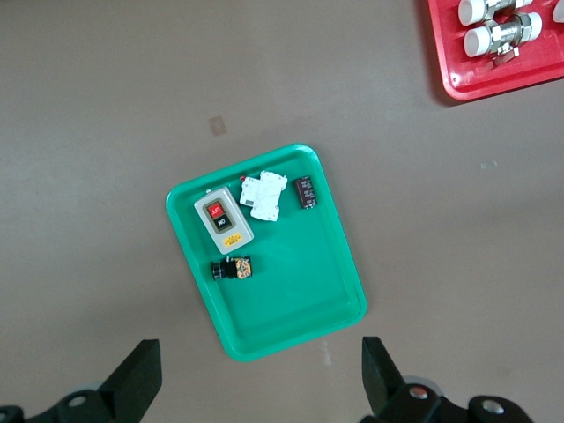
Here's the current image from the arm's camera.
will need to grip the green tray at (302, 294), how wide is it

26.2 cm

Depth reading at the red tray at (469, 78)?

57.2 cm

